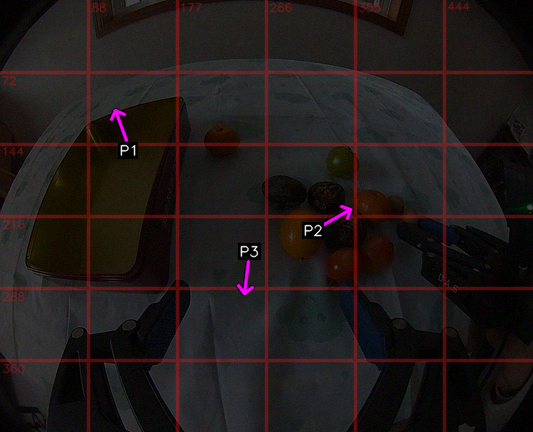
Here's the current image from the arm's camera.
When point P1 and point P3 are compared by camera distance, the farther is point P1.
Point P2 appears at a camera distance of 203 mm.
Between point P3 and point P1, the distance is 448 mm.
